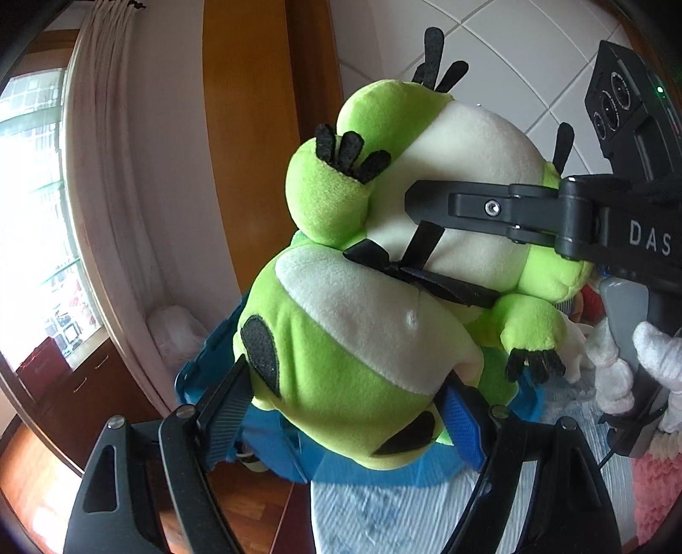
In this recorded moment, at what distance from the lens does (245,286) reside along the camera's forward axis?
888 mm

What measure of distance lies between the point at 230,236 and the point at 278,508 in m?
1.189

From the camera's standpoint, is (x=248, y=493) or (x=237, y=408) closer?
(x=237, y=408)

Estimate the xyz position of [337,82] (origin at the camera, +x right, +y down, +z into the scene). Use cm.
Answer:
(-1.0, -57.2, 61.6)

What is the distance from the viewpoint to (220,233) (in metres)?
1.013

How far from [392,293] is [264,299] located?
56 mm

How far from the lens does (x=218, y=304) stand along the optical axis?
116.7cm

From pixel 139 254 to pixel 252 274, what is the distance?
0.682 metres

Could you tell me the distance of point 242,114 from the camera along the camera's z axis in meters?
0.632

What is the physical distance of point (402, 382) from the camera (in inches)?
3.71

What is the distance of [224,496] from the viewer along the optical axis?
2.759 ft

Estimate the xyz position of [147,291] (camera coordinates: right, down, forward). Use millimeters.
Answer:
(-949, 60, 1028)

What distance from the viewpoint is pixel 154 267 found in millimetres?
1081

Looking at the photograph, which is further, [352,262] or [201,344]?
[201,344]

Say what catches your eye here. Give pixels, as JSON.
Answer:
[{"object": "white plush", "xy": [610, 366]}]

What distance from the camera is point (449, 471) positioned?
30.9 centimetres

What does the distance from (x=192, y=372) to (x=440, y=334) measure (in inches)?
11.43

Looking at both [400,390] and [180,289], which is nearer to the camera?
[400,390]
